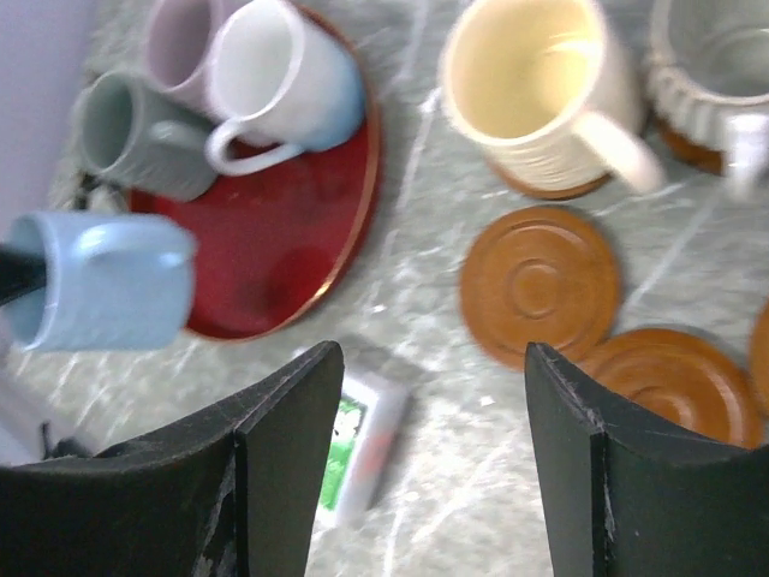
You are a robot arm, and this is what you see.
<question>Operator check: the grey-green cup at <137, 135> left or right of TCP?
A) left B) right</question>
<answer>A) left</answer>
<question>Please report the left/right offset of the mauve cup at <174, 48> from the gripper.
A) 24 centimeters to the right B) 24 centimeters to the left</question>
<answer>B) 24 centimeters to the left</answer>
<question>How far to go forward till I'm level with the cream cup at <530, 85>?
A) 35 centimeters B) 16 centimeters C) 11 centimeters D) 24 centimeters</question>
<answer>D) 24 centimeters</answer>
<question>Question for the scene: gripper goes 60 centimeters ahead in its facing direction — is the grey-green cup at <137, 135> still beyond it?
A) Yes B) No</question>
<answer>B) No</answer>
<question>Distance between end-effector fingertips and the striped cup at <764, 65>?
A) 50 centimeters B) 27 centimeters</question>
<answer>B) 27 centimeters</answer>
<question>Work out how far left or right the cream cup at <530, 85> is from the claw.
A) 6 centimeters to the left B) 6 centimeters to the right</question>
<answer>B) 6 centimeters to the right</answer>
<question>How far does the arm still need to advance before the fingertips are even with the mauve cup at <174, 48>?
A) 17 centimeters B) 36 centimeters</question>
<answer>B) 36 centimeters</answer>
